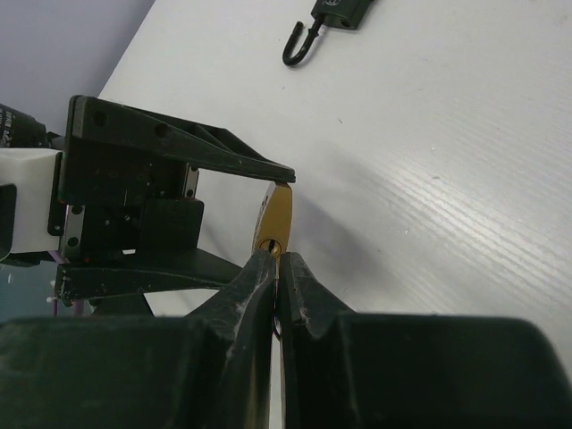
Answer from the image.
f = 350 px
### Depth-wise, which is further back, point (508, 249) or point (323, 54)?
point (323, 54)

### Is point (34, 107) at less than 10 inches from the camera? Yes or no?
no

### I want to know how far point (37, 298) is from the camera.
23.3 inches

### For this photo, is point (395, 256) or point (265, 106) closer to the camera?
point (395, 256)

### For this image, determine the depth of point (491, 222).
9.4 inches

